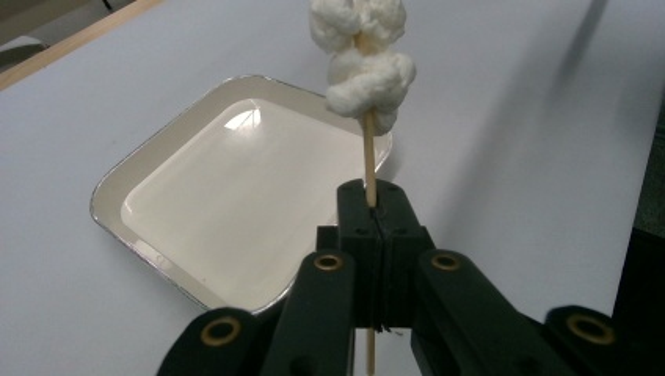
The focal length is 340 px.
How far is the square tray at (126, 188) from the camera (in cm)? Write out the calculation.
True span: about 15.1 cm
Opposite edges: (165, 275), (304, 89)
Span in the image = sqrt((304 - 165)^2 + (275 - 89)^2) = 232 px
Distance = focal length * true span / span in the image = 340 * 15.1 / 232 = 22.1 cm
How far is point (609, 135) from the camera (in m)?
0.213
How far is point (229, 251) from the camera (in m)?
0.193
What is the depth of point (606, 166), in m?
0.199
